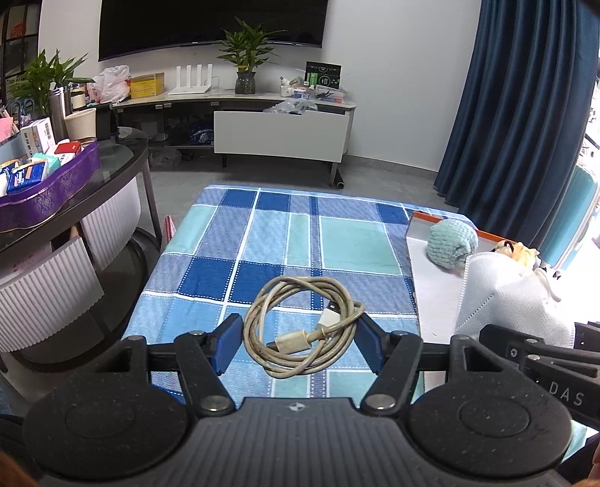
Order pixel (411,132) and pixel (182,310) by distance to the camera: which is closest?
pixel (182,310)

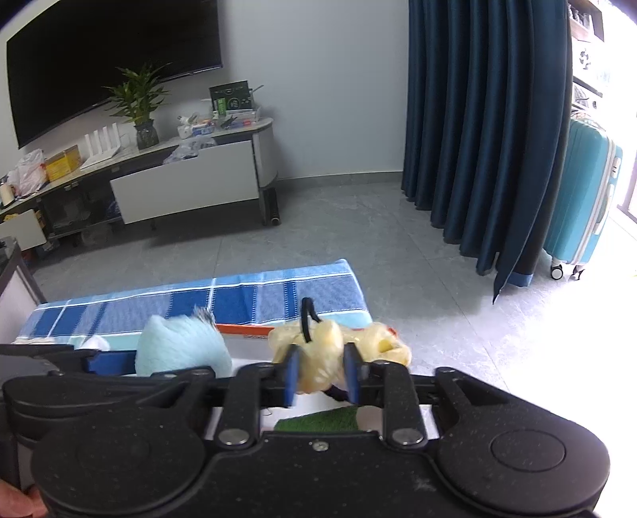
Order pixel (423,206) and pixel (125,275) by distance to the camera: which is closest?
pixel (125,275)

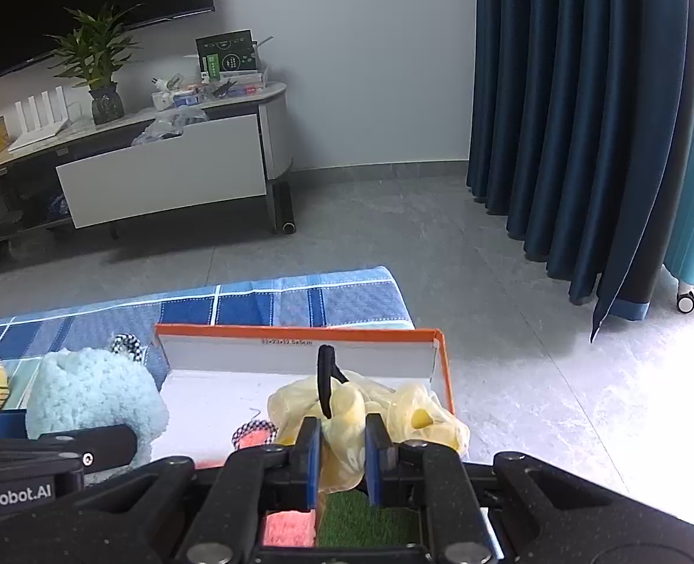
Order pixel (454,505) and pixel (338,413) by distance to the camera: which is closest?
pixel (454,505)

